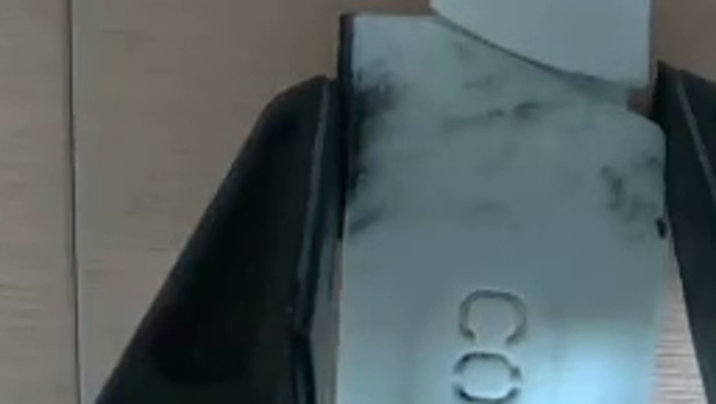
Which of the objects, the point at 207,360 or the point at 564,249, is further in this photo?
the point at 564,249

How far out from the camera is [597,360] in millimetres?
122

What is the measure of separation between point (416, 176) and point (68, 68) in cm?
5.6

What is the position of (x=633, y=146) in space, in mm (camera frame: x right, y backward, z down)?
(36, -115, -7)

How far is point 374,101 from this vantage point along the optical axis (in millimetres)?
118

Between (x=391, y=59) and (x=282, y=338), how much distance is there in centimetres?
4.6

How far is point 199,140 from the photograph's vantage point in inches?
5.44

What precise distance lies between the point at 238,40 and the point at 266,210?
0.04 meters

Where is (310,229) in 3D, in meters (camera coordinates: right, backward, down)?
(-0.005, -0.099, 0.003)

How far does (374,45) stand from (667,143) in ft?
0.13

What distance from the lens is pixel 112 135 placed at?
5.47 inches

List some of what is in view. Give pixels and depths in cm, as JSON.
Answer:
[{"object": "knife", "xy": [519, 274], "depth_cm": 12.0}]

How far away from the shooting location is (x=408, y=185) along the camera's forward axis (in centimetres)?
11.9

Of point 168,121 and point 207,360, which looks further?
point 168,121

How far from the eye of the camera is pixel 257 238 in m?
0.10

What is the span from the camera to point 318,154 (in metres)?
0.11

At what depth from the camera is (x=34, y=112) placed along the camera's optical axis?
0.455 feet
